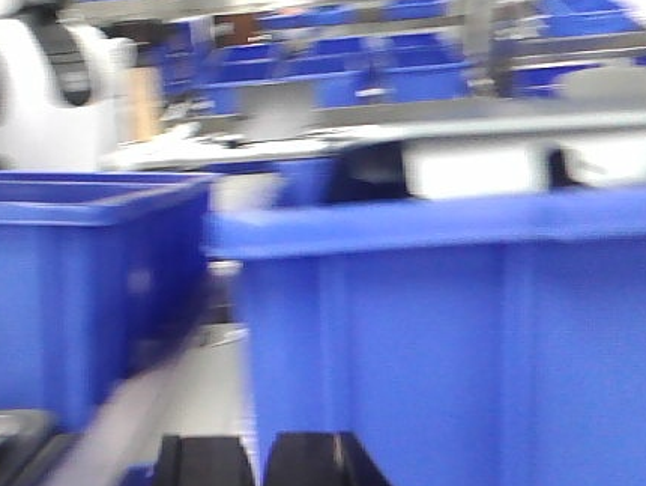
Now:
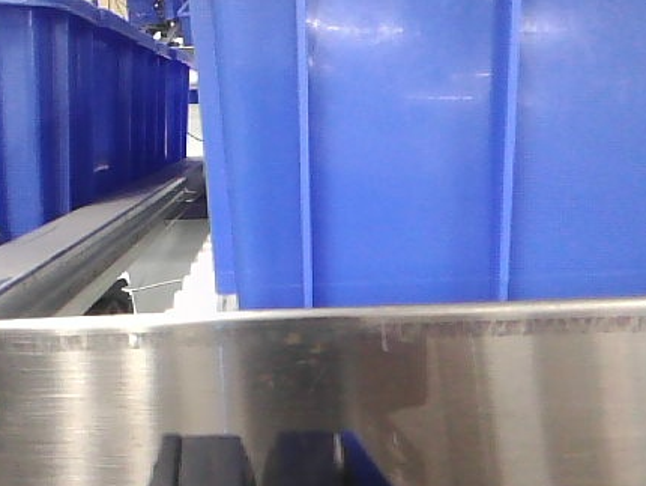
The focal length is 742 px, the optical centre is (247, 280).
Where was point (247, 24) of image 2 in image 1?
[300, 370]
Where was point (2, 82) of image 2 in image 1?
[58, 284]
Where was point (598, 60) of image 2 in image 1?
[600, 400]
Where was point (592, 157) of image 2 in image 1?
[599, 475]
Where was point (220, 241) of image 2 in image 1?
out of view
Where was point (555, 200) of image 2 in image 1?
out of view
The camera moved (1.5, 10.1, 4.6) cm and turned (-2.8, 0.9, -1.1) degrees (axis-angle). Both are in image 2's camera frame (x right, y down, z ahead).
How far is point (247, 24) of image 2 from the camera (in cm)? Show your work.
In image 1: (300, 370)
Lens distortion: small
With the camera's turn undone = (300, 370) rotated by (2.8, -0.9, 1.1) degrees = (287, 334)
Disparity in y = 334 - 24 = 310 px
Pixels from centre = 334 - 280 = 54 px
Depth = (focal length * move down - pixels from centre * move ahead) / disparity = (742 * 10.1 - 54 * 4.6) / 310 = (7494.2 - 248.4) / 310 = 7245.8 / 310 = 23.4 cm
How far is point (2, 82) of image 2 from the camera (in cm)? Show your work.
In image 1: (58, 284)
Lens distortion: small
With the camera's turn undone = (58, 284) rotated by (2.8, -0.9, 1.1) degrees = (46, 244)
Disparity in y = 244 - 82 = 162 px
Pixels from centre = 244 - 280 = -36 px
Depth = (focal length * move down - pixels from centre * move ahead) / disparity = (742 * 10.1 - (-36) * 4.6) / 162 = (7494.2 - (-165.6)) / 162 = 7659.8 / 162 = 47.3 cm
